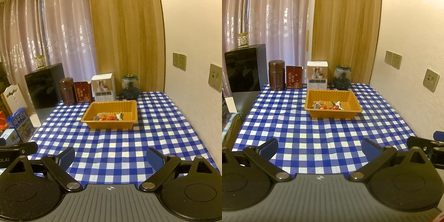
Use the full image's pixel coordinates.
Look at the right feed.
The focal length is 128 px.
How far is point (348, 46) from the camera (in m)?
0.850
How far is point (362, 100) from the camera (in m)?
0.812
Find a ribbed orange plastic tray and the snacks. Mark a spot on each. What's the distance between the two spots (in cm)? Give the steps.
Ribbed orange plastic tray: at (347, 114), depth: about 60.9 cm
Snacks: at (335, 107), depth: about 63.5 cm
Offset in the image plane: about 6.4 cm
Depth offset = 63.5 - 60.9 = 2.6 cm
Straight-line distance = sqrt(offset in the image plane^2 + depth offset^2) = sqrt(6.4^2 + 2.6^2) = 6.9 cm
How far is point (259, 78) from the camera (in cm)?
97.4
